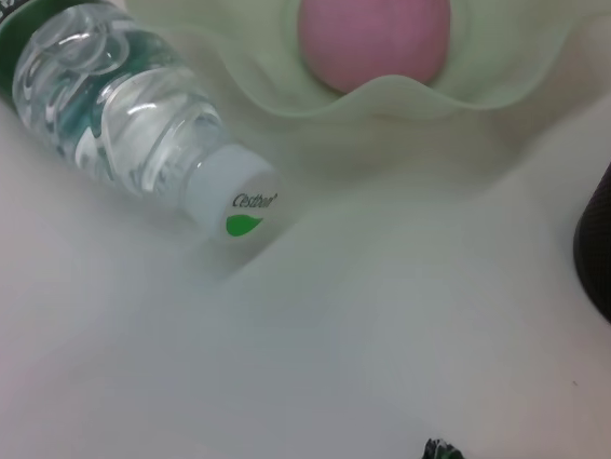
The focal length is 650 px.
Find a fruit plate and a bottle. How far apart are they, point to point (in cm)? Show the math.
Fruit plate: pixel (512, 25), depth ≈ 29.3 cm
Bottle: pixel (92, 81), depth ≈ 22.8 cm
Offset in the image plane ≈ 16.9 cm
Depth offset = 29.3 - 22.8 = 6.5 cm
Total distance = sqrt(offset in the image plane^2 + depth offset^2) = sqrt(16.9^2 + 6.5^2) = 18.1 cm
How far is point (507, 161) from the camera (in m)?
0.269
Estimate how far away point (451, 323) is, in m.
0.231
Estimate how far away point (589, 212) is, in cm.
22.9
